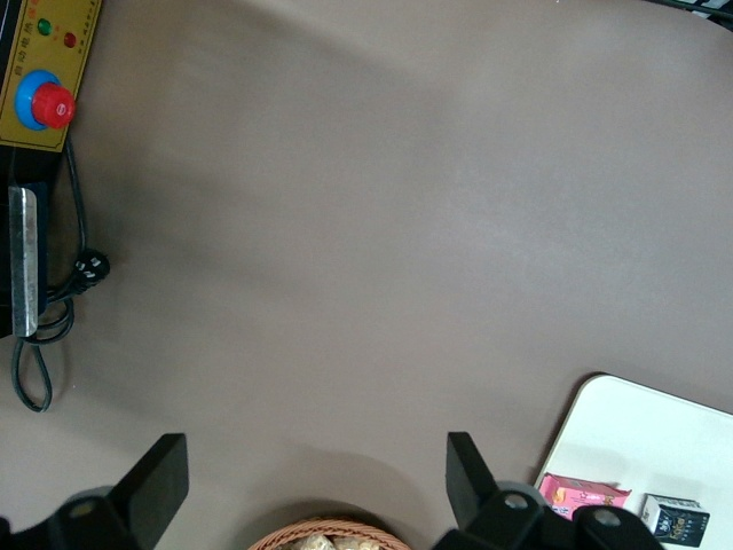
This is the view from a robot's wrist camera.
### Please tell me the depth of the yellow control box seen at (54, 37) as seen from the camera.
Approx. 43.4 cm.

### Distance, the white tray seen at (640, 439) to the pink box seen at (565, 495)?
Approx. 11.9 cm.

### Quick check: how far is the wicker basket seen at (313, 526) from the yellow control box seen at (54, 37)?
Approx. 59.6 cm.

